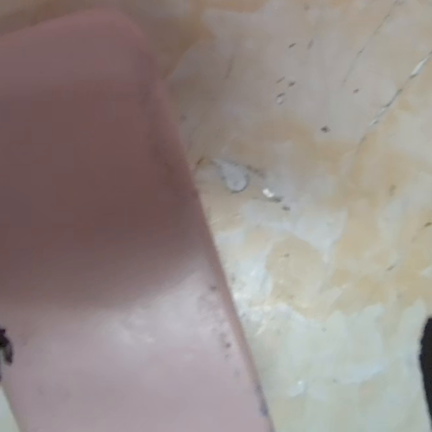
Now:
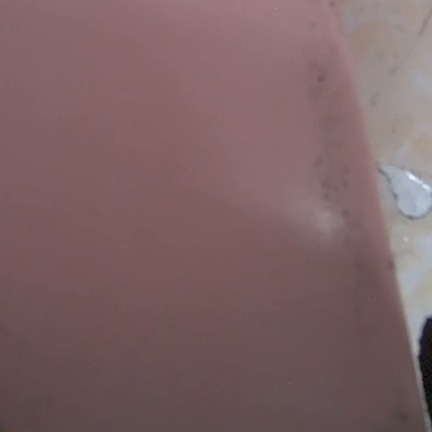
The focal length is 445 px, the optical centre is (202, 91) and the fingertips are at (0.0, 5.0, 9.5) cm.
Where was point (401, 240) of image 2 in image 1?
[230, 206]
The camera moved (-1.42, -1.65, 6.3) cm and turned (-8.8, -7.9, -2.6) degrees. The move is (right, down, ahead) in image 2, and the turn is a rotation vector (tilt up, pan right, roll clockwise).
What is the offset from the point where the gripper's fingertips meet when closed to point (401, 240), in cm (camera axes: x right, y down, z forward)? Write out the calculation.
Same point in image 1: (230, 206)
Lens distortion: small
With the camera's turn undone = (230, 206) rotated by (8.8, 7.9, 2.6) degrees = (287, 139)
Shift in x = 287 - 401 = -114 px
Pixels from centre = 287 - 202 = 85 px
Depth = (focal length * move right - pixels from centre * move ahead) / shift = (445 * (-1.42) - 85 * 6.3) / (-114) = (-631.9 - 535.5) / (-114) = -1167.4 / (-114) = 10.2 cm
Right of the camera ~ 4.6 cm
Down from the camera ~ 3.2 cm
From the fingertips = (right, down, depth) - fingertips = (4.6, 3.2, 10.2) - (0.0, 5.0, 9.5) = (4.6, -1.8, 0.7) cm
Between the fingers? no
